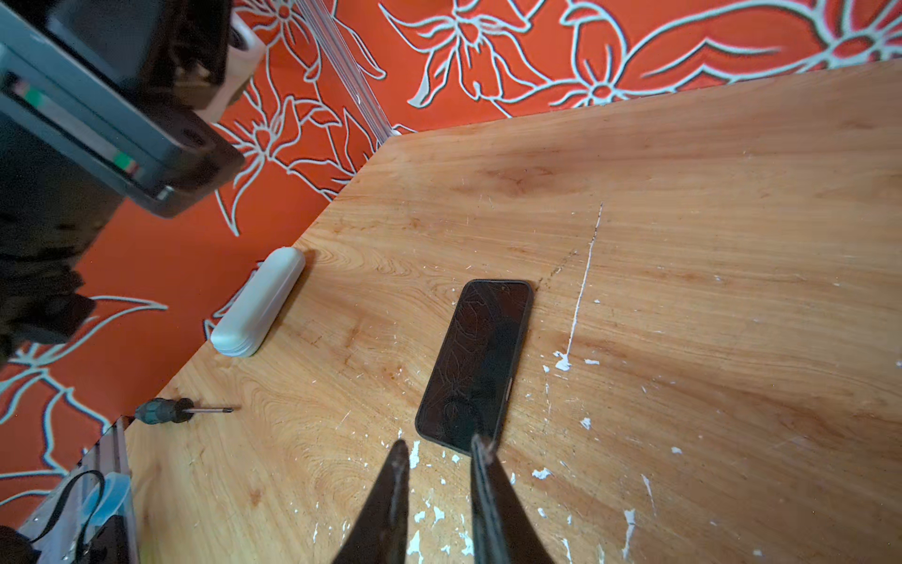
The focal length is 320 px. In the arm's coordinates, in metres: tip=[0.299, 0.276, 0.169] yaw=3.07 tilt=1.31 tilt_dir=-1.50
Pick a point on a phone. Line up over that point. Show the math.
Phone: pixel (476, 361)
Where the gripper would land: (558, 543)
Error right in the picture: about -0.039 m
Error up in the picture: about 0.120 m
Picture right, in the arm's axes = (cos(yaw), sin(yaw)) = (cos(3.07), sin(3.07)) = (-0.997, 0.072)
Picture up, in the arm's axes = (-sin(yaw), cos(yaw)) = (-0.072, -0.997)
Move = error right * picture right + error up * picture up = -0.039 * (-0.997, 0.072) + 0.120 * (-0.072, -0.997) = (0.030, -0.122) m
New position = tip + move = (0.299, 0.276) + (0.030, -0.122) = (0.329, 0.154) m
Length of the move = sqrt(0.030^2 + (-0.122)^2) = 0.126 m
Lined up to begin with (within 0.02 m)? 0.126 >= 0.02, so no
